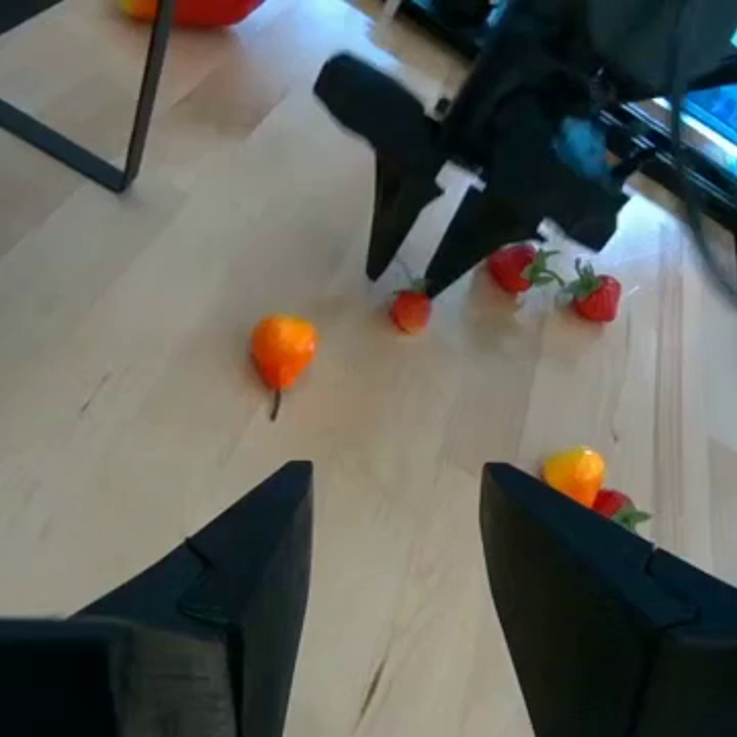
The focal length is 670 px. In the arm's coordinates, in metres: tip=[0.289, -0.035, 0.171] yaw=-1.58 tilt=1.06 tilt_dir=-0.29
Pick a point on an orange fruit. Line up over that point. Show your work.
Orange fruit: at (576, 467)
Spot straight below the gripper: (149, 696)
Error right in the image ≈ 0.202 m
Error up in the image ≈ 0.124 m
Image right, in the arm's axes = (cos(yaw), sin(yaw)) = (cos(-1.58), sin(-1.58)) = (-0.009, -1.000)
Image up, in the arm's axes = (-sin(yaw), cos(yaw)) = (1.000, -0.009)
Move = error right × image right + error up × image up = 0.202 × (-0.009, -1.000) + 0.124 × (1.000, -0.009) = (0.122, -0.203) m
Goal = tip + move = (0.289, -0.035) + (0.122, -0.203) = (0.411, -0.238) m
Length of the move = √(0.122² + (-0.203)²) = 0.237 m
Lined up already (within 0.02 m)? 0.237 ≥ 0.02, so no
